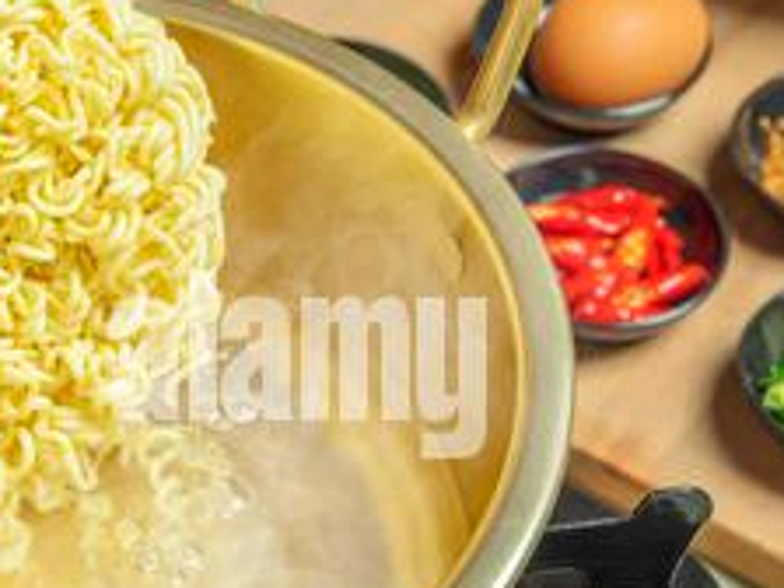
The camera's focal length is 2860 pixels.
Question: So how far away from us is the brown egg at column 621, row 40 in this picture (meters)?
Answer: Close to 0.76 m.

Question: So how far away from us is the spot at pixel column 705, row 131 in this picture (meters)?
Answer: Close to 0.78 m.

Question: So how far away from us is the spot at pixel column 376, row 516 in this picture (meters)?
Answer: Close to 0.67 m.

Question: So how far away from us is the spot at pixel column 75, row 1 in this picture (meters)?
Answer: Close to 0.61 m.

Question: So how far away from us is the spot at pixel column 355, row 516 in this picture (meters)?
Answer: Close to 0.67 m.

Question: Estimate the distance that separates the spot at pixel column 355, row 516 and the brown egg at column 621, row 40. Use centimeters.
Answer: It comes to 17 cm.

